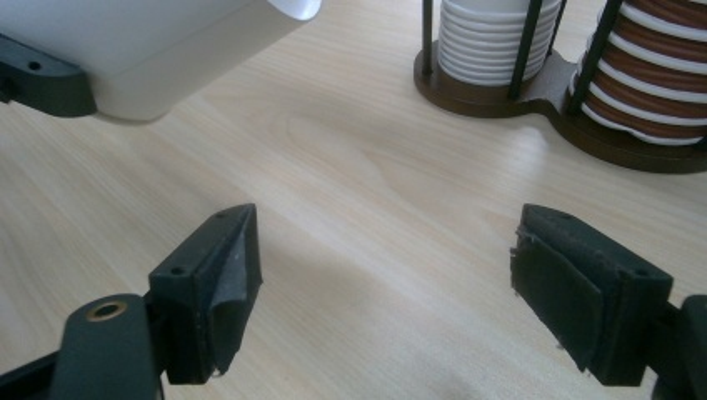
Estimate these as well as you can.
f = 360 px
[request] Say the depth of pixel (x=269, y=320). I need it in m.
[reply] 0.17 meters
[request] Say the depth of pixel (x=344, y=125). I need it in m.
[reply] 0.26 meters
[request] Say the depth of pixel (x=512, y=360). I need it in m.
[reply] 0.15 meters
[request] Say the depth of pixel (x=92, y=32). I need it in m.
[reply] 0.11 meters
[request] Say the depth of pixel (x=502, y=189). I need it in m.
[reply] 0.20 meters
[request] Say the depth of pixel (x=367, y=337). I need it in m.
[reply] 0.16 meters
